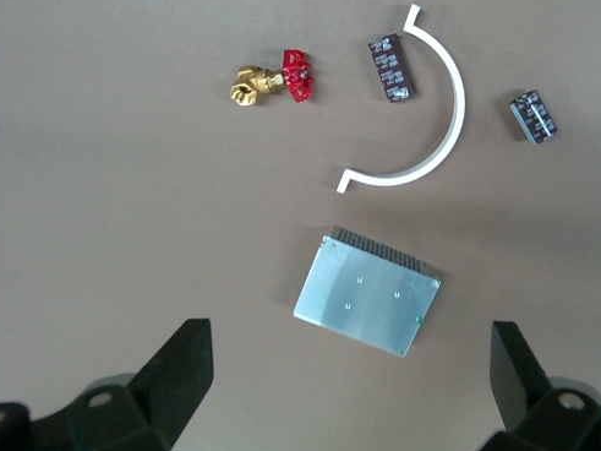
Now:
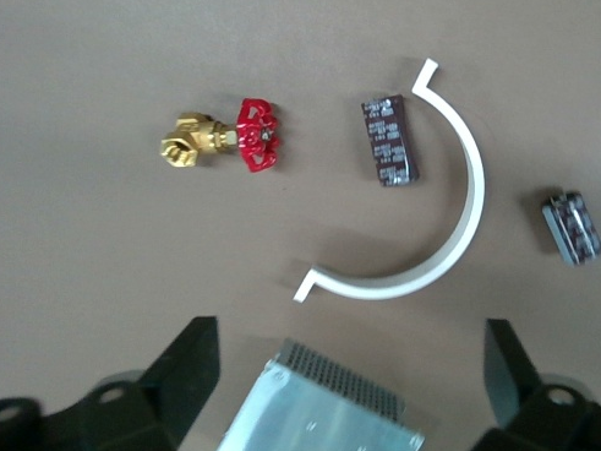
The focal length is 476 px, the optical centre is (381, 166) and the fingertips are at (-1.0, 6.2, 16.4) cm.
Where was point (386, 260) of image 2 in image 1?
[399, 158]
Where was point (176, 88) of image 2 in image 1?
[233, 50]
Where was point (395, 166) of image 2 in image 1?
[397, 86]
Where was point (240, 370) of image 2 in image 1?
[304, 251]
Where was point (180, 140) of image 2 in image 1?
[243, 84]
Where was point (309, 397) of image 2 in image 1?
[355, 260]
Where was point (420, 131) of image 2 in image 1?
[413, 59]
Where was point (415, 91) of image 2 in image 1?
[406, 29]
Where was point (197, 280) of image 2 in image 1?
[265, 189]
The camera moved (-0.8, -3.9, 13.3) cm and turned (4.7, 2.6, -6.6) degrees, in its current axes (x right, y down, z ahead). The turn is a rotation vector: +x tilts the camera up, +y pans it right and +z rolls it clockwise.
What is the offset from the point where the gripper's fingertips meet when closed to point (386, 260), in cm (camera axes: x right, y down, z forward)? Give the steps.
In image 1: (399, 158)
Lens distortion: small
Without the rotation = (399, 158) rotated by (-4.7, -2.6, 6.6) degrees = (376, 198)
Disparity in y = 198 - 260 = -62 px
Pixels from centre = 198 - 166 = 32 px
Depth = (focal length * move down - pixels from centre * move ahead) / disparity = (476 * (-3.9) - 32 * 13.3) / (-62) = (-1856.4 - 425.6) / (-62) = -2282 / (-62) = 36.8 cm
Right of the camera = (x - centre x) * depth / focal length = (386 - 381) * 36.8 / 476 = 0.4 cm
Down from the camera = (y - centre y) * depth / focal length = (260 - 166) * 36.8 / 476 = 7.3 cm
From the fingertips = (right, down, depth) - fingertips = (0.4, 7.3, 36.8) - (-1.0, 6.2, 16.4) = (1.4, 1.1, 20.4) cm
Is that point where the fingertips would close? no
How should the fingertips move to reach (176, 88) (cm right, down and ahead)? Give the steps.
In image 1: (233, 50)
Lens distortion: small
Without the rotation = (233, 50) rotated by (-4.7, -2.6, 6.6) degrees = (224, 72)
Disparity in x = 224 - 176 = 48 px
Pixels from centre = 224 - 381 = -157 px
Depth = (focal length * move right - pixels from centre * move ahead) / disparity = (476 * (-0.8) - (-157) * 13.3) / 48 = (-380.8 - (-2088.1)) / 48 = 1707.3 / 48 = 35.6 cm
Right of the camera = (x - centre x) * depth / focal length = (176 - 381) * 35.6 / 476 = -15.3 cm
Down from the camera = (y - centre y) * depth / focal length = (88 - 166) * 35.6 / 476 = -5.8 cm
From the fingertips = (right, down, depth) - fingertips = (-15.3, -5.8, 35.6) - (-1.0, 6.2, 16.4) = (-14.3, -12.0, 19.2) cm
Is that point where the fingertips would close? no
